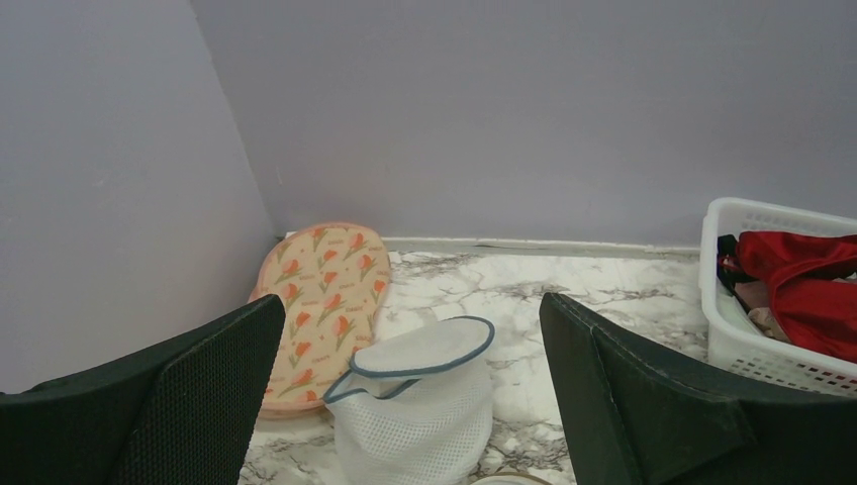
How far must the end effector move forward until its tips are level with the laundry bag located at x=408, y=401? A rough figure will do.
8 cm
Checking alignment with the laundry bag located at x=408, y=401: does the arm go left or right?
left
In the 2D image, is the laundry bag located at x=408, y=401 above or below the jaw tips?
below
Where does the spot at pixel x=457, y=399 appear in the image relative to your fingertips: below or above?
below
